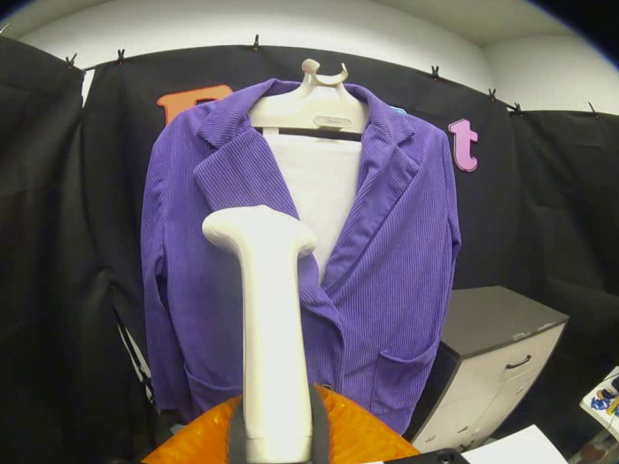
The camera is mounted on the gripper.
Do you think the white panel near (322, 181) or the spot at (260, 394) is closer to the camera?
Closer: the spot at (260, 394)
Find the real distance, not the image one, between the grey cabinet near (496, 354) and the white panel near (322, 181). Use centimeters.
53.4 cm or so.
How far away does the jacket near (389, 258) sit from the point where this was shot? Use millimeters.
That's 376 mm.
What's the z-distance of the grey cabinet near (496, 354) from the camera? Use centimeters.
Estimated at 46.9 cm.
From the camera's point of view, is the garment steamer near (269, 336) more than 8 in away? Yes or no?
no
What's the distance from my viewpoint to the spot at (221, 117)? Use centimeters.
It's about 31.2 cm away.
